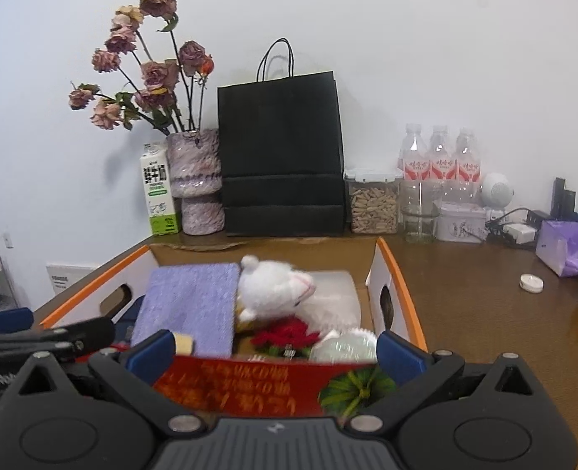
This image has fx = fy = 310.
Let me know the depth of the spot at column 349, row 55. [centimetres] 60.9 cm.
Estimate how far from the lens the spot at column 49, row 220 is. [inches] 38.5 in.
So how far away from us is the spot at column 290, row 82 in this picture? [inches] 22.1 in.
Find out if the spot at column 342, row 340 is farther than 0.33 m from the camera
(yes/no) No.
